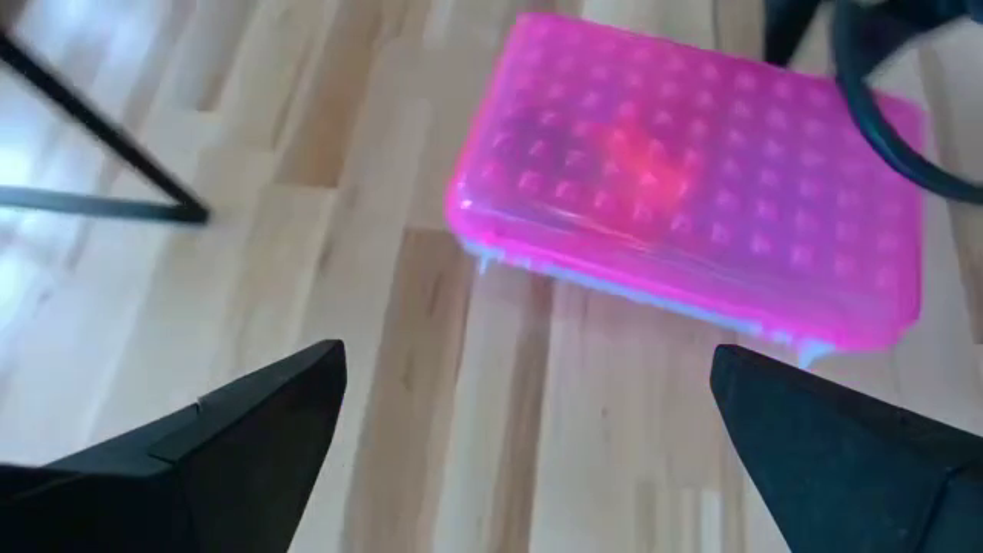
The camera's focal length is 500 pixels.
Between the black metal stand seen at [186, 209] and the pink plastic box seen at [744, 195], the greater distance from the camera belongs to the black metal stand.
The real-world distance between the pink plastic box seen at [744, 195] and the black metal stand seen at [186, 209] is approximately 29.5 cm.
